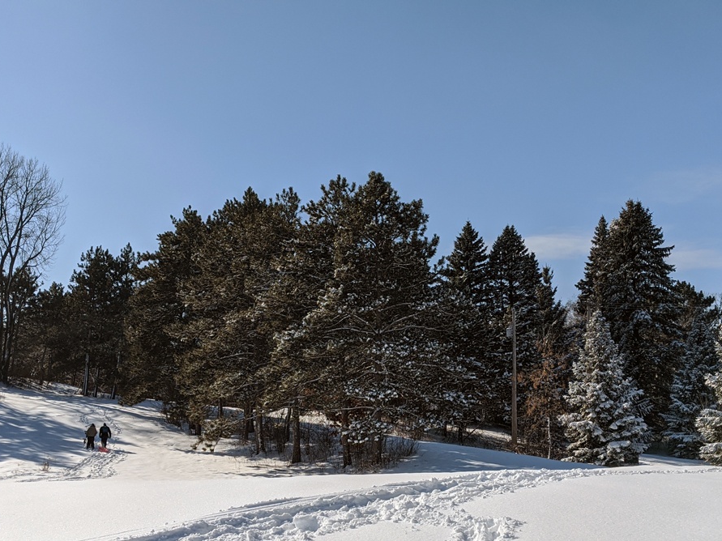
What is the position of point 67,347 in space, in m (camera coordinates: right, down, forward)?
(-22.07, 5.85, 43.15)

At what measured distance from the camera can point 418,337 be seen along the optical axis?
64.9ft

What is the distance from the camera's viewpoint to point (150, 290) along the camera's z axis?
3090 cm

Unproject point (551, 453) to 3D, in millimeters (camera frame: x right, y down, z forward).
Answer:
(11085, 10624, 31377)

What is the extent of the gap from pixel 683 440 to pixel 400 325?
23.4m

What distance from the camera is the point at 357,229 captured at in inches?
752

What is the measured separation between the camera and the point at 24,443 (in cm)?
2601

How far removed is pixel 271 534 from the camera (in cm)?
697

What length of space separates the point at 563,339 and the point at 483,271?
728 cm

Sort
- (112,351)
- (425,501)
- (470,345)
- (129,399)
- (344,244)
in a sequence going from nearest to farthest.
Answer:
(425,501) < (344,244) < (470,345) < (129,399) < (112,351)

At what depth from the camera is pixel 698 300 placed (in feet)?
136

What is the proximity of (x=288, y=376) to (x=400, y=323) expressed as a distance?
435cm

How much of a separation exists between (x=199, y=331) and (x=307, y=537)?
19961 mm

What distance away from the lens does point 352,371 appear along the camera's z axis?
62.9 ft

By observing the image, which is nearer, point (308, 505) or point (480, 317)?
point (308, 505)

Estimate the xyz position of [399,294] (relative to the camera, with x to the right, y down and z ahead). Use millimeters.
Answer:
(1382, 855, 19655)

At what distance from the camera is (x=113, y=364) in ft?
147

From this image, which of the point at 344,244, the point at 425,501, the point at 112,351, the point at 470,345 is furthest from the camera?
the point at 112,351

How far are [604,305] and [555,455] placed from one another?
1016cm

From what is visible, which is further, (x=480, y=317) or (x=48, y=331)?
(x=48, y=331)

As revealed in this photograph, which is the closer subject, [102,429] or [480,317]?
[480,317]

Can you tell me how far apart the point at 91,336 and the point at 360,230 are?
31.7 metres

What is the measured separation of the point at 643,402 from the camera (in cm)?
3257
